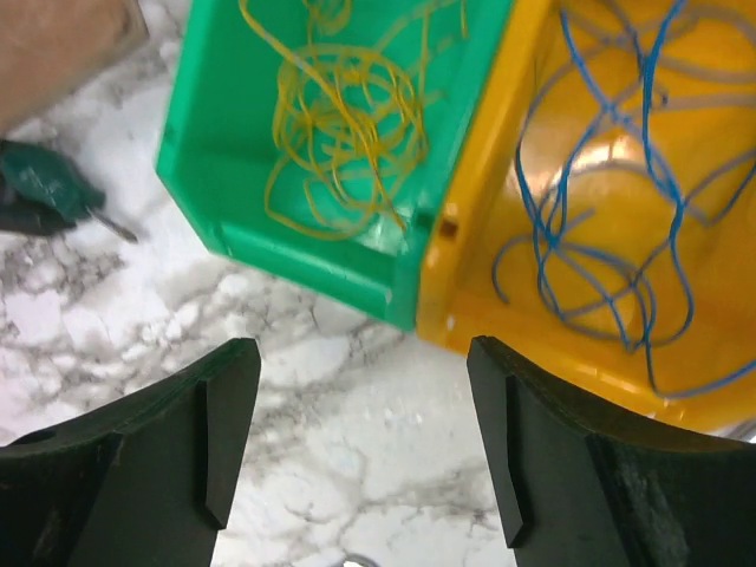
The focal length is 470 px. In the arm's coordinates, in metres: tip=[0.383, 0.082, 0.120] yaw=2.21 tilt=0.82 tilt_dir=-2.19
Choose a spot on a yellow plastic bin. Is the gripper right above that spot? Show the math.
Yellow plastic bin: pixel (633, 307)
Going straight down, the gripper lands at: (406, 319)
Error right in the picture: about 0.097 m
Error up in the picture: about 0.001 m
Picture right, in the arm's axes = (cos(yaw), sin(yaw)) = (cos(2.21), sin(2.21)) = (-0.597, 0.803)
Picture up, in the arm's axes = (-sin(yaw), cos(yaw)) = (-0.803, -0.597)
Move = error right * picture right + error up * picture up = 0.097 * (-0.597, 0.803) + 0.001 * (-0.803, -0.597) = (-0.059, 0.077) m
Goal = tip + move = (0.383, 0.082) + (-0.059, 0.077) = (0.324, 0.159) m
Length of the move = sqrt((-0.059)^2 + 0.077^2) = 0.097 m
Lined up (within 0.02 m)? 0.097 >= 0.02, so no
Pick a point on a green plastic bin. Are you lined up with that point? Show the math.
Green plastic bin: pixel (219, 154)
Going straight down, the gripper lands at: (406, 319)
Error right in the picture: about -0.085 m
Error up in the picture: about 0.074 m
Picture right, in the arm's axes = (cos(yaw), sin(yaw)) = (cos(2.21), sin(2.21)) = (-0.597, 0.803)
Picture up, in the arm's axes = (-sin(yaw), cos(yaw)) = (-0.803, -0.597)
Move = error right * picture right + error up * picture up = -0.085 * (-0.597, 0.803) + 0.074 * (-0.803, -0.597) = (-0.009, -0.112) m
Goal = tip + move = (0.383, 0.082) + (-0.009, -0.112) = (0.374, -0.030) m
Length of the move = sqrt((-0.009)^2 + (-0.112)^2) = 0.112 m
Lined up (within 0.02 m)? 0.112 >= 0.02, so no
